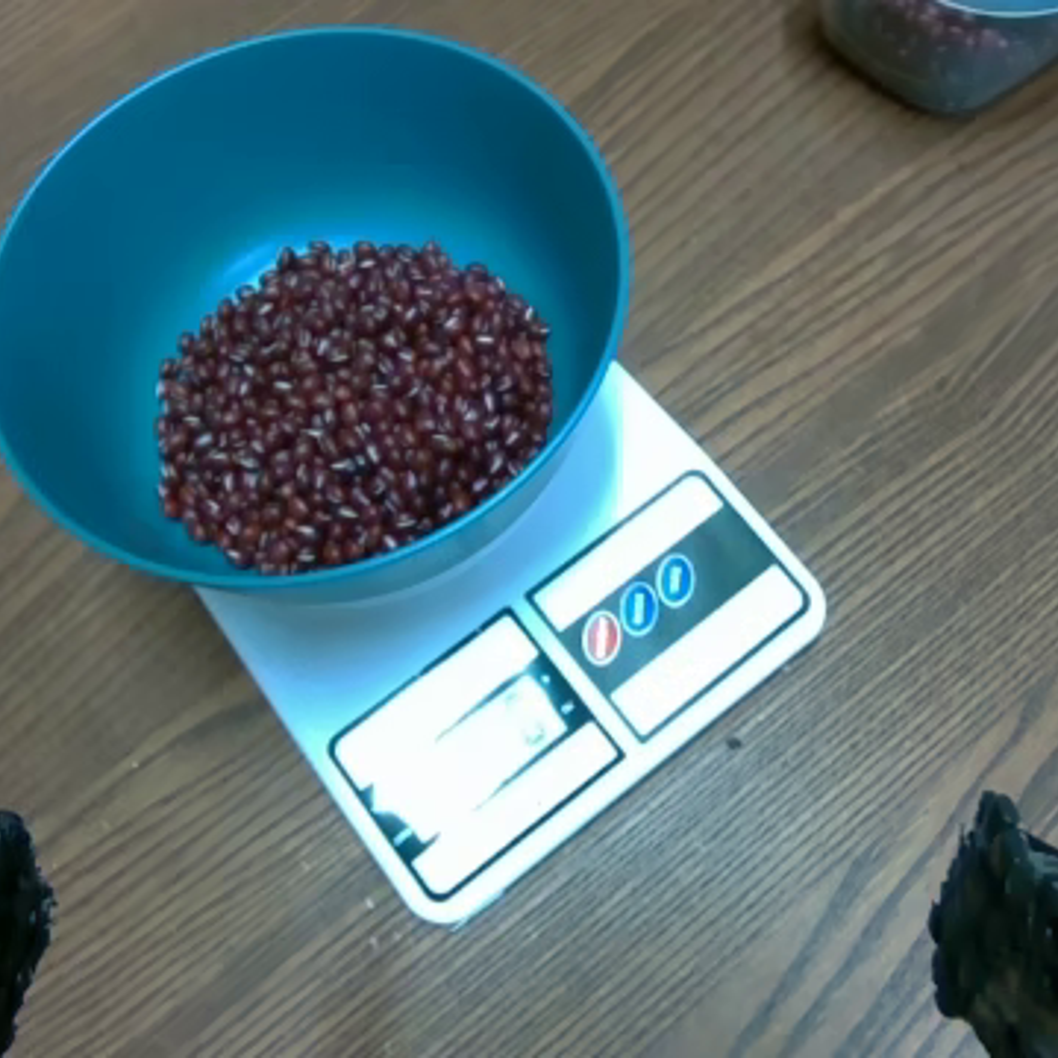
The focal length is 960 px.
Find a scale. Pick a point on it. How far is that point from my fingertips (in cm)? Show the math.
Where the fingertips would meet: pixel (499, 869), depth ≈ 9.5 cm
Scale: pixel (483, 695), depth ≈ 28.2 cm
Ahead = object depth − fingertip depth = 28.2 − 9.5 = 18.7 cm
Right of the fingertips ≈ -0.7 cm
Down from the fingertips ≈ 1.4 cm
Total distance = √(ahead² + right² + down²) = √(18.7² + (-0.7)² + 1.4²) = 18.8 cm
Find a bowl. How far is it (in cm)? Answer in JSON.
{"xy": [345, 133], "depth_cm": 29.6}
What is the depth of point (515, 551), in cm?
29.6
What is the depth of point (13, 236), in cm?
25.1
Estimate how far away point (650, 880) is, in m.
0.28
